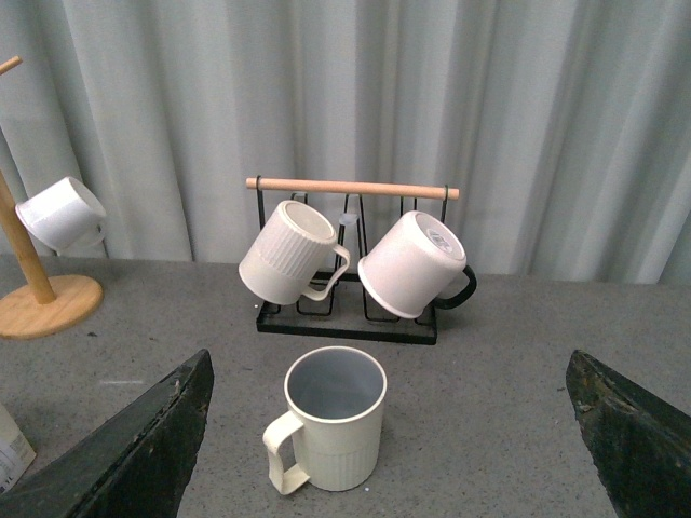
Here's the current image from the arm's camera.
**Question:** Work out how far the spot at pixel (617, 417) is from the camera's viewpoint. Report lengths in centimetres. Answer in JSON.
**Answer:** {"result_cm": 8.1}

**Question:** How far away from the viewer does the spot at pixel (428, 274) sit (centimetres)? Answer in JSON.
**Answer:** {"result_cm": 44.2}

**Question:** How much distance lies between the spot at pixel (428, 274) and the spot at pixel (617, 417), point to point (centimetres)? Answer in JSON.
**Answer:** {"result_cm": 36.3}

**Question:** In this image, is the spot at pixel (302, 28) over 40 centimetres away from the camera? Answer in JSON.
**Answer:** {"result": true}

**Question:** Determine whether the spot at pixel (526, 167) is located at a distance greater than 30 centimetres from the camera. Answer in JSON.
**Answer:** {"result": true}

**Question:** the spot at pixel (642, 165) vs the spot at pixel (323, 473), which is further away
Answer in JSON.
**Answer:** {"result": "spot at pixel (642, 165)"}

